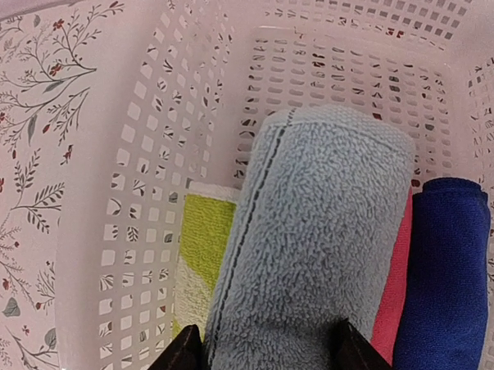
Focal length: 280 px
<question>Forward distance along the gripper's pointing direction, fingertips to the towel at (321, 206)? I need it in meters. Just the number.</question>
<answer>0.01</answer>
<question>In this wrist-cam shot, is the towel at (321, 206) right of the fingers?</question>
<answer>Yes.</answer>
